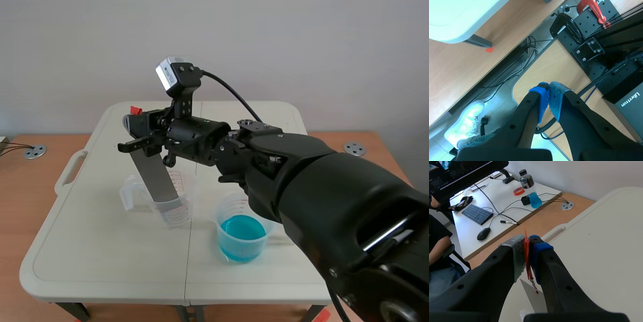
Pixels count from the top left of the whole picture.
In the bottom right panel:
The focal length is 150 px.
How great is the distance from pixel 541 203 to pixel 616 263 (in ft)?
2.32

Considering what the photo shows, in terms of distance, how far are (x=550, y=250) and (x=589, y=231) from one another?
0.27 m

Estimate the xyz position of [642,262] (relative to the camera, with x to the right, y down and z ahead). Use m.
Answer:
(0.184, 0.037, 0.249)

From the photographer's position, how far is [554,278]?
0.07m

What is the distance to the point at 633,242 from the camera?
0.916 ft

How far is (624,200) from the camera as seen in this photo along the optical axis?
0.37 m

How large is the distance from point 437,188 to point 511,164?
68.2 centimetres

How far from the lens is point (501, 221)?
929mm

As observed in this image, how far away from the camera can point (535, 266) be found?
4.22 inches

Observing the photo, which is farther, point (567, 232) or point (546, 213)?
point (546, 213)

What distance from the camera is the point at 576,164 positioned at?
2.282ft

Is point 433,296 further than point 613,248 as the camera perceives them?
Yes

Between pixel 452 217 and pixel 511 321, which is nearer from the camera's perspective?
pixel 511 321

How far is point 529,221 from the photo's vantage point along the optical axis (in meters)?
0.85

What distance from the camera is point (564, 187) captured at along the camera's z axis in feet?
2.97

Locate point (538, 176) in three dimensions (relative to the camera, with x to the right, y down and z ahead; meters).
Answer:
(0.021, -0.486, 1.093)
